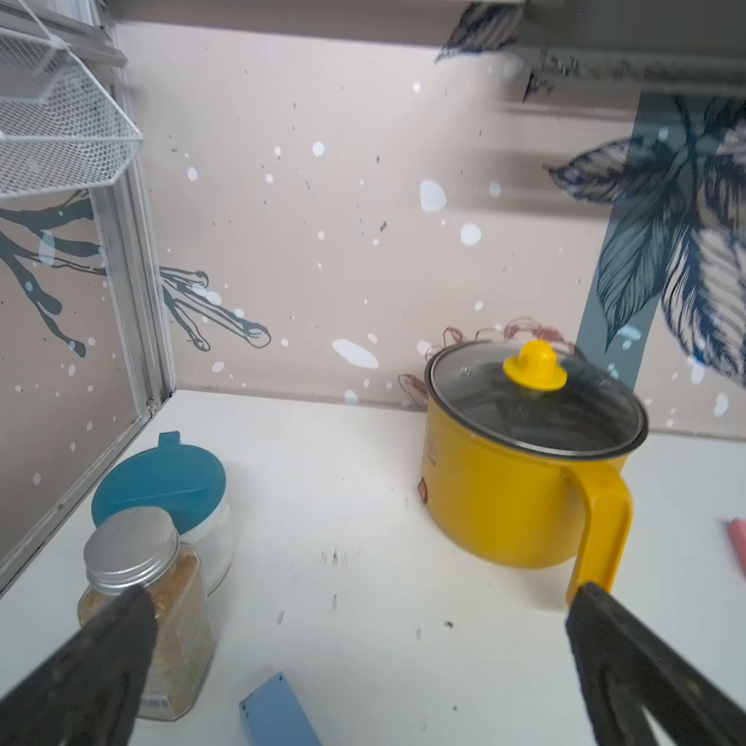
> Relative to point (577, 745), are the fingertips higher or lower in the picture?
higher
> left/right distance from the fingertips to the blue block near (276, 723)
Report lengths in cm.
left 4.6
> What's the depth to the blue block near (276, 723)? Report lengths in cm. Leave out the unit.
23.4
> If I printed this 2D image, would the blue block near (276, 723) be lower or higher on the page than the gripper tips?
lower
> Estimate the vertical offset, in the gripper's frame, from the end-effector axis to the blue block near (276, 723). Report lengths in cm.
down 18.6
